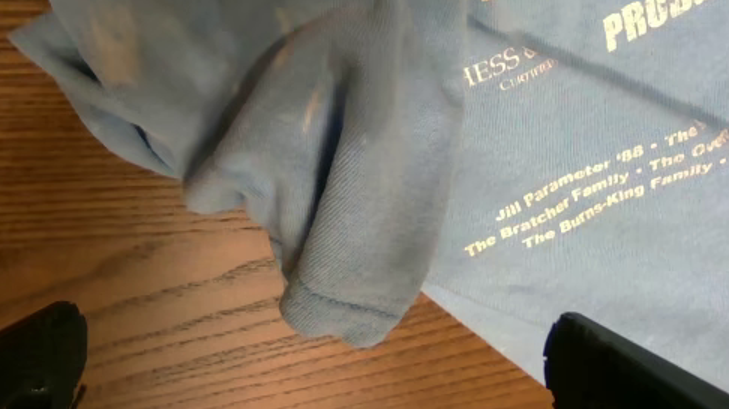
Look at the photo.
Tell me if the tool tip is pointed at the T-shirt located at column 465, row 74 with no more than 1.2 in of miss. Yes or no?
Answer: no
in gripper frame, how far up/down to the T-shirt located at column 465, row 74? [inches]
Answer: The TCP, moving up or down in the gripper's own frame to center on the T-shirt located at column 465, row 74, needs to go 1.2 in up.
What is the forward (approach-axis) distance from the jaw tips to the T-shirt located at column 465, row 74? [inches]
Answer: Along the gripper's pointing direction, the T-shirt located at column 465, row 74 lies ahead of the fingertips by 3.0 in.
